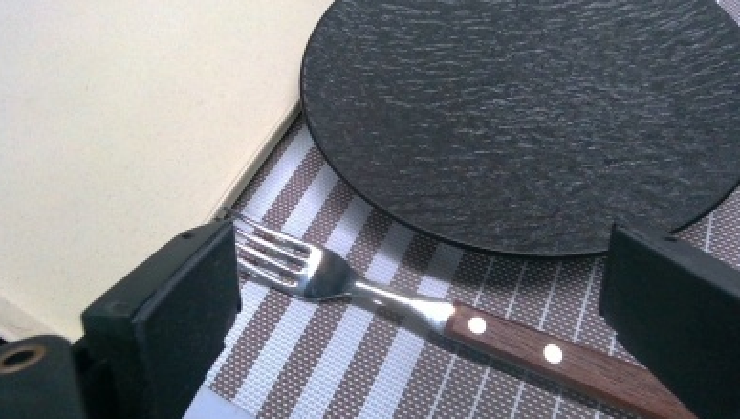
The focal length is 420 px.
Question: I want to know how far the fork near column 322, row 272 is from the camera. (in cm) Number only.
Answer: 17.6

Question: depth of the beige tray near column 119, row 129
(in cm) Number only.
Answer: 23.5

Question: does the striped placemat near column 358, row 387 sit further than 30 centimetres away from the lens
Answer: no

